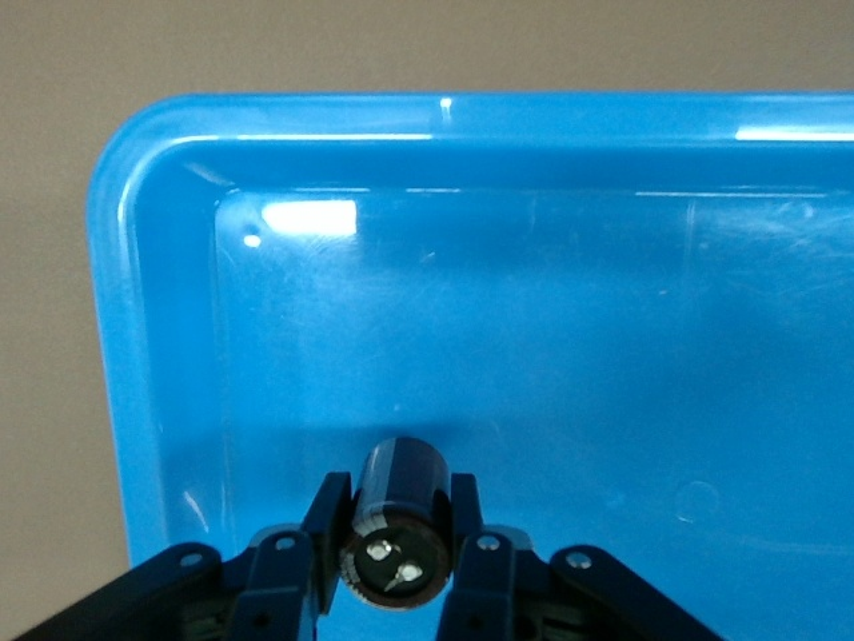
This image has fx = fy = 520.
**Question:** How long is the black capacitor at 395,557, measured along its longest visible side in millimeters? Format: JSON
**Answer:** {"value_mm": 51}

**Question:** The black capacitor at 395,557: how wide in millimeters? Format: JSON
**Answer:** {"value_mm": 25}

